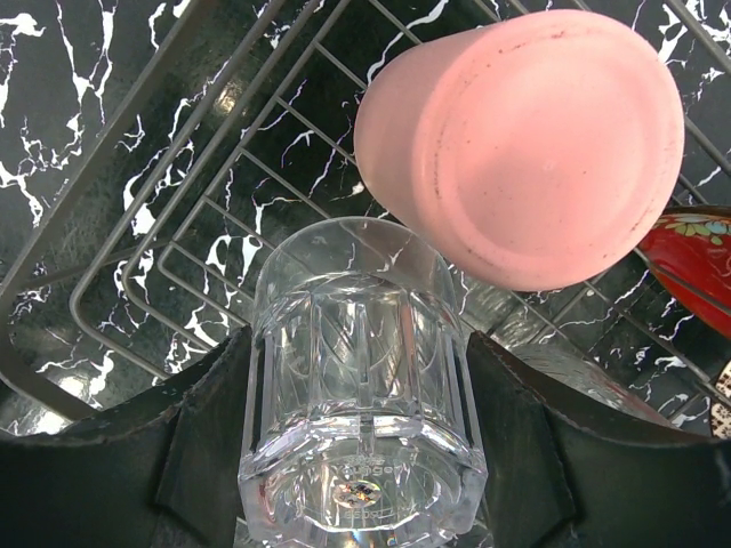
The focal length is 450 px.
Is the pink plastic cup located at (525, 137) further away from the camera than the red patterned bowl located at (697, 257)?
no
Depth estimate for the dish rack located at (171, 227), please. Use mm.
~249 millimeters
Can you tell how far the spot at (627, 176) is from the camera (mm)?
~98 millimeters
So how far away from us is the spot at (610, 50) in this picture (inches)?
~3.5 inches
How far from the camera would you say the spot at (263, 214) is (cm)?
~24.9 centimeters
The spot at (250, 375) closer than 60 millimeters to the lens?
no
